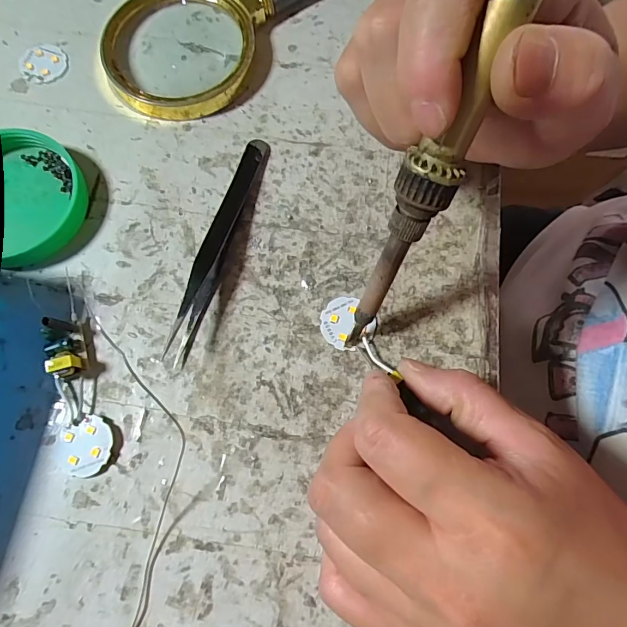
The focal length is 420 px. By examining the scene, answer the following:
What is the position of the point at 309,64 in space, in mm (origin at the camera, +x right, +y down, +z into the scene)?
(-2, -133, 225)

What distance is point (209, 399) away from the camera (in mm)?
177

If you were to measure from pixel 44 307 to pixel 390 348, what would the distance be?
0.505 ft

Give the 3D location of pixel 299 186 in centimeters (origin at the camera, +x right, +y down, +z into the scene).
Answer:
(-0.7, -6.2, 20.5)

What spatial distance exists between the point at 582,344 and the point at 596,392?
3.0 centimetres

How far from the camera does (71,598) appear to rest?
6.14 inches

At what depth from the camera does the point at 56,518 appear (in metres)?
0.163

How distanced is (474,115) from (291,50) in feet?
0.499

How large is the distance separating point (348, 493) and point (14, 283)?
0.562ft

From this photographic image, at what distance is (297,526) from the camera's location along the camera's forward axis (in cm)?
16.4

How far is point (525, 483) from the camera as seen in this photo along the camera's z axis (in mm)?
120

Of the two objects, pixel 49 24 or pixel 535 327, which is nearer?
pixel 49 24

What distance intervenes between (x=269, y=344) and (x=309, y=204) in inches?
2.78

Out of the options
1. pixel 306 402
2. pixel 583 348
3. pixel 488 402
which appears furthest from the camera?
pixel 583 348

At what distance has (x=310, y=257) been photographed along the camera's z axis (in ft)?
0.641

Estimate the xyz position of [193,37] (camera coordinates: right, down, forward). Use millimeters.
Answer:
(-64, -146, 223)

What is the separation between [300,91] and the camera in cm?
22.0

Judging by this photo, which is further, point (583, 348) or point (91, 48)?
point (583, 348)

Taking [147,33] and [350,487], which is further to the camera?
[147,33]

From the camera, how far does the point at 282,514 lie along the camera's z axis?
16.5cm

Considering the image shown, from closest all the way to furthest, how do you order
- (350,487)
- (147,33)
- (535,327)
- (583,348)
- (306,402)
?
1. (350,487)
2. (306,402)
3. (147,33)
4. (583,348)
5. (535,327)

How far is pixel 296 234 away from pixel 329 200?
24mm

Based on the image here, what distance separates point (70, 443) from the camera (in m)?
0.169
